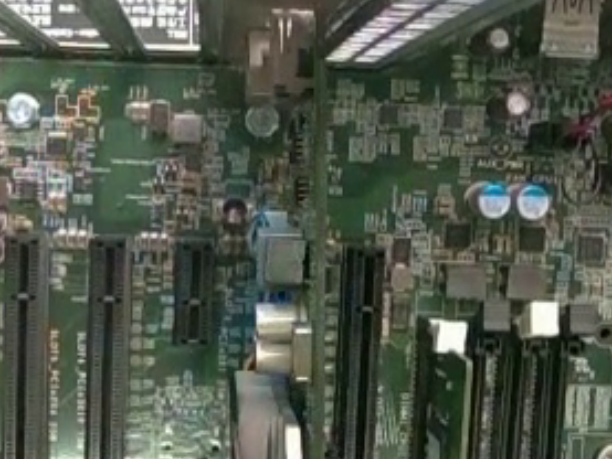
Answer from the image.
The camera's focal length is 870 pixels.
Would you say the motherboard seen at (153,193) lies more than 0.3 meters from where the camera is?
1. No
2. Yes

1. No

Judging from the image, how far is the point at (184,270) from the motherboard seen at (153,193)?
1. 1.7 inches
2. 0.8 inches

2. 0.8 inches

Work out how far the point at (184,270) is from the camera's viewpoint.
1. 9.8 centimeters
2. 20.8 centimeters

2. 20.8 centimeters

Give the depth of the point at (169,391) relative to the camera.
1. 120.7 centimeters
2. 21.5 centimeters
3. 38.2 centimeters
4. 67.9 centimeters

2. 21.5 centimeters

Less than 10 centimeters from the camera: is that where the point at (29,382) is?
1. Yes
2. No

2. No

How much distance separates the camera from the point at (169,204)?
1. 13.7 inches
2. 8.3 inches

2. 8.3 inches

